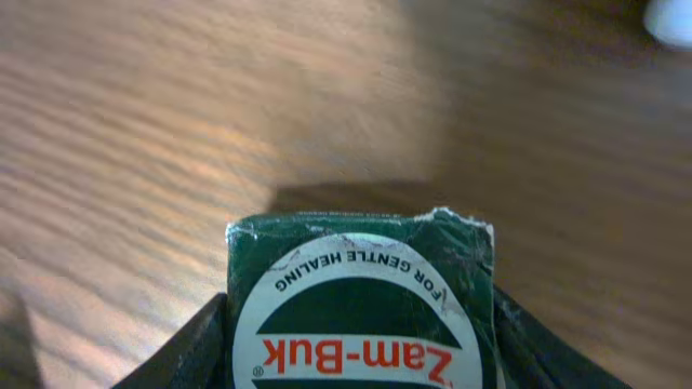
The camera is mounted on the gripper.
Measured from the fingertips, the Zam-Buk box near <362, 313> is 0.032 meters away.
